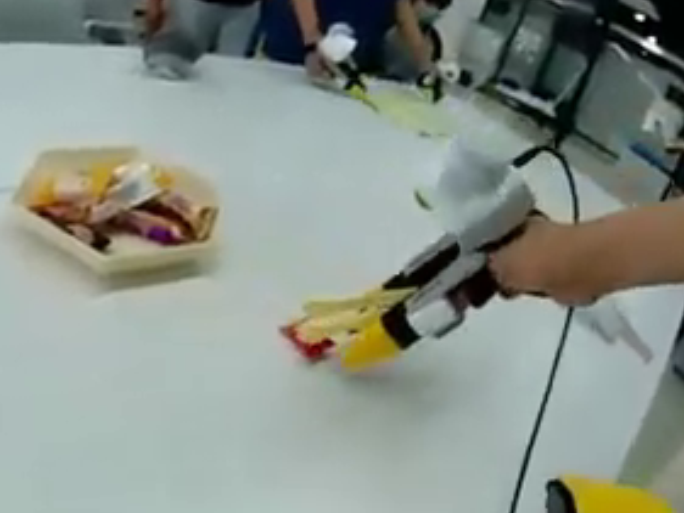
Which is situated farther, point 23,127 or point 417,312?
point 23,127

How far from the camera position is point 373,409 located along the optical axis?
392 millimetres

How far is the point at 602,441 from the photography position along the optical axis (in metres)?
0.467

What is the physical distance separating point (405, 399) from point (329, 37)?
3.515ft

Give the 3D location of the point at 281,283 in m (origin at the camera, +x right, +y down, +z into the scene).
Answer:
(-0.058, 0.026, 0.489)

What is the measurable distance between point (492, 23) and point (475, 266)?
6250mm

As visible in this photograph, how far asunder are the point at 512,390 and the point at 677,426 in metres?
2.365

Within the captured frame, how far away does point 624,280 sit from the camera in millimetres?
322

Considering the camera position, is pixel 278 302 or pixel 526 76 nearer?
pixel 278 302

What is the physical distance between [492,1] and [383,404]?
6.288 m

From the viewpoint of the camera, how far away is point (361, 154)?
35.69 inches

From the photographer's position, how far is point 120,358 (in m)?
0.333

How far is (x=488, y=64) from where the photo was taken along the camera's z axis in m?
5.870

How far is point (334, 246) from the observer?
587 millimetres

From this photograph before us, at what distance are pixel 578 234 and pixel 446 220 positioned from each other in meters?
0.094

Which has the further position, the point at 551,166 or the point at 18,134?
the point at 551,166

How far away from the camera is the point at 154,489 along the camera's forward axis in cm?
26.3

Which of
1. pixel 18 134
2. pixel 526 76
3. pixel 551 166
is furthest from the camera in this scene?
pixel 526 76

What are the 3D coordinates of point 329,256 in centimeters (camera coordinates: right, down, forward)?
(-1.3, 0.0, 56.6)

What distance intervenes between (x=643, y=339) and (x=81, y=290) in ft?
2.585

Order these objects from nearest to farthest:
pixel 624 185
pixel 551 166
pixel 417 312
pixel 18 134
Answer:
1. pixel 417 312
2. pixel 18 134
3. pixel 551 166
4. pixel 624 185

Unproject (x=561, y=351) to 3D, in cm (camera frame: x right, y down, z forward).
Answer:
(26.8, 11.2, 57.8)

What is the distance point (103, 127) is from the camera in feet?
2.070
